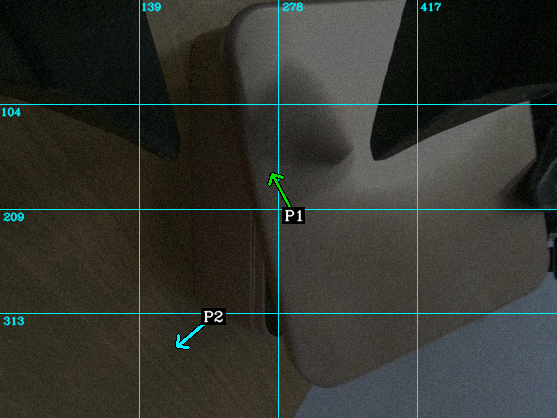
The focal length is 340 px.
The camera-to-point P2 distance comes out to 21.5 centimeters.
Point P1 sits 14.0 centimeters from the camera.
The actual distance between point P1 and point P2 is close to 14.0 centimeters.
